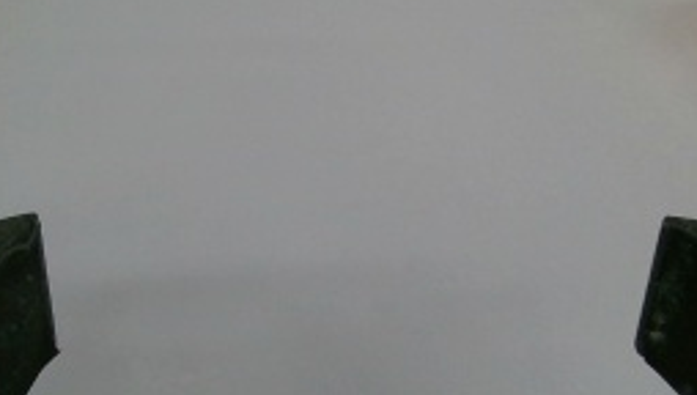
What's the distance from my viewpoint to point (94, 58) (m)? Around 0.238 m.
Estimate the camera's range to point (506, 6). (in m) Its depth is about 0.311 m.
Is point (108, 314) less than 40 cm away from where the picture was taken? Yes.
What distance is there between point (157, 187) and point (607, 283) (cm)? Looks like 14.3 cm.
